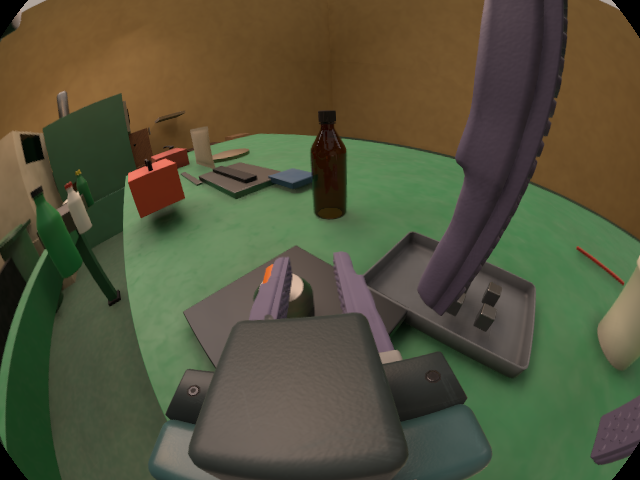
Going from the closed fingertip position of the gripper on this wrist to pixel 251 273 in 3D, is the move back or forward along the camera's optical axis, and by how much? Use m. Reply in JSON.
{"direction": "forward", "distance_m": 0.109}

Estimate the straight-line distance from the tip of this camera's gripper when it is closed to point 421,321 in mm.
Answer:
134

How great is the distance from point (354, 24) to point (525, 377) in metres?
7.917

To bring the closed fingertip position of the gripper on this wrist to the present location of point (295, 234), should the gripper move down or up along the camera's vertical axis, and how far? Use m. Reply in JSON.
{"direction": "up", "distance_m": 0.028}

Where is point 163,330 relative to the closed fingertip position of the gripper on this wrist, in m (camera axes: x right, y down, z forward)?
(-0.190, 0.095, 0.055)

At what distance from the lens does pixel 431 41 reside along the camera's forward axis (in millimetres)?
3596

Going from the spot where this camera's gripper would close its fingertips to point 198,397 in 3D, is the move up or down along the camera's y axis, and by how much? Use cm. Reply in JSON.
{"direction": "down", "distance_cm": 2.6}

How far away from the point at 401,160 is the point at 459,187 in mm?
304

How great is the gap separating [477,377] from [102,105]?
11.894 feet

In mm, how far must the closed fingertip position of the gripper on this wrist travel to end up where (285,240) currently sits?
220

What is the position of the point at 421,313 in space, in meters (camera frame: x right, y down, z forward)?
(0.116, 0.084, 0.235)

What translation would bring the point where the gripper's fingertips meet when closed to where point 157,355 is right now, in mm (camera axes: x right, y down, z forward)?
(-181, 115, 24)

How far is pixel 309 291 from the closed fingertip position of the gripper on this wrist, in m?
0.043

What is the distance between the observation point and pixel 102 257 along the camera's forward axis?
5.953 feet

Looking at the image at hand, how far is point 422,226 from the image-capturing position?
399mm

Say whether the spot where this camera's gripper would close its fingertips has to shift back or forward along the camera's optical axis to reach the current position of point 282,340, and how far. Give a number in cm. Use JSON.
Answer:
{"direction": "back", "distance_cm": 12.6}

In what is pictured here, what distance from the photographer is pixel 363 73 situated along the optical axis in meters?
5.350

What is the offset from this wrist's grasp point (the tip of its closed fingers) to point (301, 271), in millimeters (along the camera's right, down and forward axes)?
(-17, 20, 109)

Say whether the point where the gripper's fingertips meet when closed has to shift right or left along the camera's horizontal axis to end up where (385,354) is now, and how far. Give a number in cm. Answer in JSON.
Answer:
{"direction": "right", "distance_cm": 2.8}

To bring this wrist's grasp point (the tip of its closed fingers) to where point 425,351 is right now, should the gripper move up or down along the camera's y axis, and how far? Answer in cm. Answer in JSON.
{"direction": "down", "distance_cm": 9.5}
